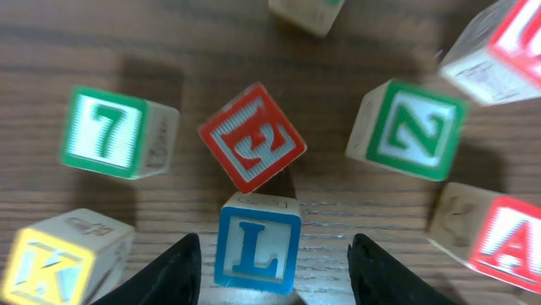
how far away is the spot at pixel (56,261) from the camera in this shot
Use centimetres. 10.2
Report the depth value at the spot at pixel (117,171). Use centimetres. 10.1
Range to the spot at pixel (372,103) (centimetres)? 10.8
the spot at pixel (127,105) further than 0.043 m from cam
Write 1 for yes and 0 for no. 1
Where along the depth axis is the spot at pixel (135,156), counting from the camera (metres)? 0.101
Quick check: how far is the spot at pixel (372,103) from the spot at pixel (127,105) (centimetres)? 9.3
